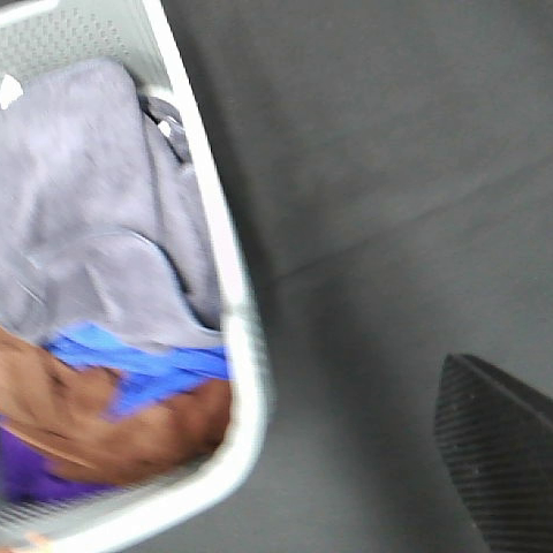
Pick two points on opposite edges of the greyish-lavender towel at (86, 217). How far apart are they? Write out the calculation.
True span ≈ 22.4 cm
Endpoints: (57, 71), (109, 331)
Span in the image = √((109 − 57)² + (331 − 71)²) = 265 px
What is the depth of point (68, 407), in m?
0.42
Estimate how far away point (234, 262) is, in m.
0.32
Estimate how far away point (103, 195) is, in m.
0.44
